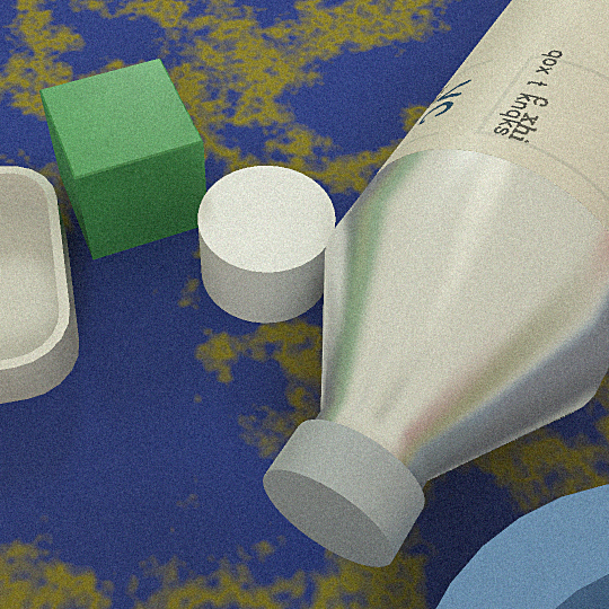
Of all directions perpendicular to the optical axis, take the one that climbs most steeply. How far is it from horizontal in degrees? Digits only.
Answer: 34
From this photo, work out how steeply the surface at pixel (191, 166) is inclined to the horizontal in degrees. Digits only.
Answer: 90
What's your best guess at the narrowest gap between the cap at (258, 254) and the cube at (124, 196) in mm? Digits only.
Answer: 5
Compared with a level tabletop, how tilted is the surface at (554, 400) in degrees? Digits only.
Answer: 79
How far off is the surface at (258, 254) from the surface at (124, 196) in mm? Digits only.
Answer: 41
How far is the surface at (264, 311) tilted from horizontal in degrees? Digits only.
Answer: 90
